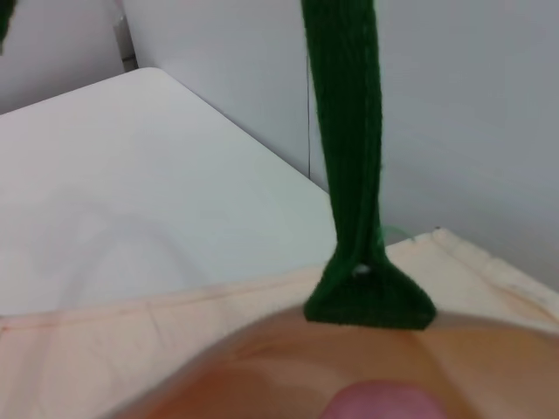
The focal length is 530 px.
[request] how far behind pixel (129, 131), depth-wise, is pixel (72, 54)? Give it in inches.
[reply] 4.2 in.
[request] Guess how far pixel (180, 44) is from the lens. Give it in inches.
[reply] 23.9 in.
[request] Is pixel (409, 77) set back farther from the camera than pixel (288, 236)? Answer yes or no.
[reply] No.
